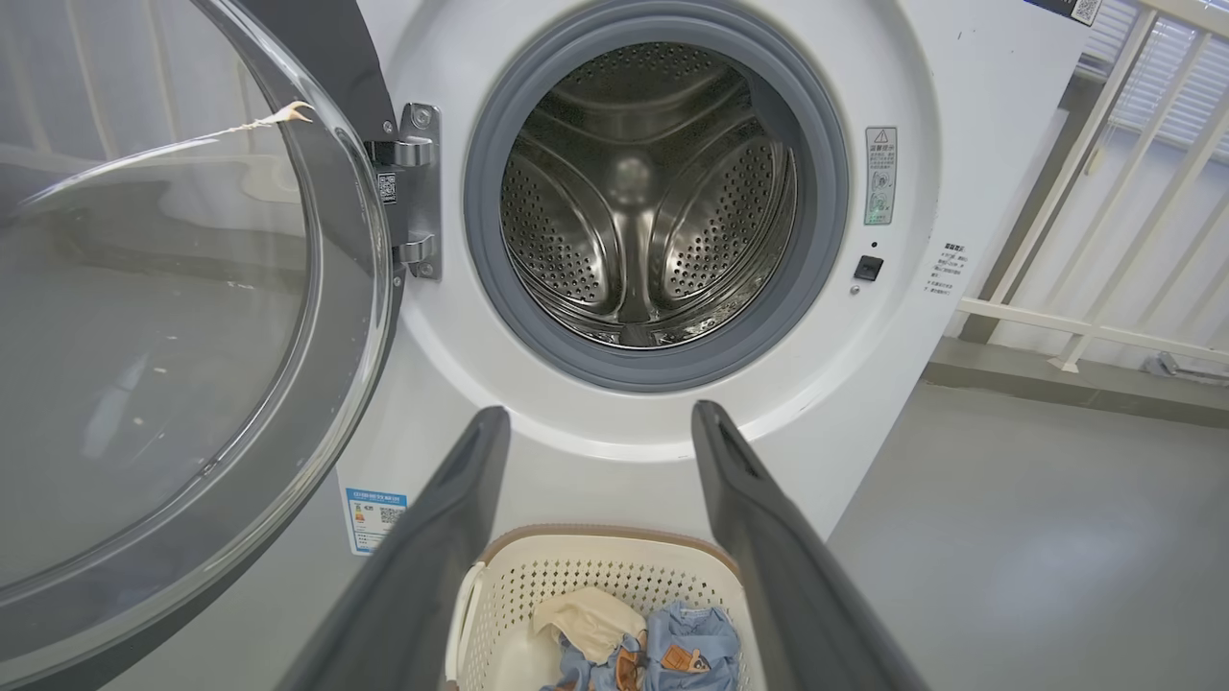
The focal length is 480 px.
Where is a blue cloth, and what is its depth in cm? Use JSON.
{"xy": [685, 630], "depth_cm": 44.6}
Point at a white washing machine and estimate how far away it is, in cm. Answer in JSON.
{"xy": [659, 219], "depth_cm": 66.4}
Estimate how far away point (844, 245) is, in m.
0.399
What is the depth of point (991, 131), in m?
0.342
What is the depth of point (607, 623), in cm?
45.3
